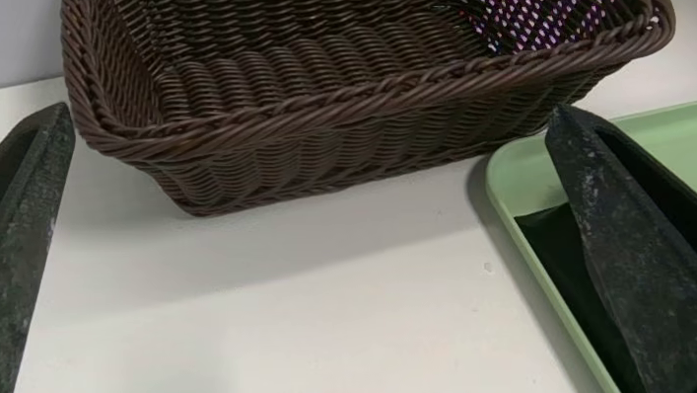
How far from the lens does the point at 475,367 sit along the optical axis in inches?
12.28

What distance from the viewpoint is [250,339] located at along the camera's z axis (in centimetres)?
31.7

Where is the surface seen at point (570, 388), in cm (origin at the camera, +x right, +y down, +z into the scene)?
(9.7, 8.4, 30.8)

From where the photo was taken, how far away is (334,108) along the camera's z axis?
11.00 inches

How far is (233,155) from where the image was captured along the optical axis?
0.297 meters

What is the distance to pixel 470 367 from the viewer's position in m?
0.312

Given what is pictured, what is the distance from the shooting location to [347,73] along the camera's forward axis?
42.4cm

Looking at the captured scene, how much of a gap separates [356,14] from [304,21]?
0.128 feet

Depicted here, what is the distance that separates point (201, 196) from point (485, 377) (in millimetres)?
164

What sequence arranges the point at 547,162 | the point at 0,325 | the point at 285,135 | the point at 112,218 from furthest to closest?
the point at 547,162 → the point at 112,218 → the point at 285,135 → the point at 0,325

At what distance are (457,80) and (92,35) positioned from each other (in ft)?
0.602

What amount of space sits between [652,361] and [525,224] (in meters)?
0.260

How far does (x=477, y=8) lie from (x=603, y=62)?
0.162 meters

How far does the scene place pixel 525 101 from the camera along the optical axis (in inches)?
13.37

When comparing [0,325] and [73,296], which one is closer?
[0,325]

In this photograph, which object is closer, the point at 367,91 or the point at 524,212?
the point at 367,91

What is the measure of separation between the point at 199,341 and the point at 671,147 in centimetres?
29.2

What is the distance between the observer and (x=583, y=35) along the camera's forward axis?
0.374 metres

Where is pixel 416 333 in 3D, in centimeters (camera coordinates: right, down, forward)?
(3.1, 6.5, 32.2)

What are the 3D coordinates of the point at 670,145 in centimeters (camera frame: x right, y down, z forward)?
(18.6, -3.1, 40.0)

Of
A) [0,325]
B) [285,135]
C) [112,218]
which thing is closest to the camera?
[0,325]

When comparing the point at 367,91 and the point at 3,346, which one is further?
the point at 367,91

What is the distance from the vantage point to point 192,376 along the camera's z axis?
30.4 cm
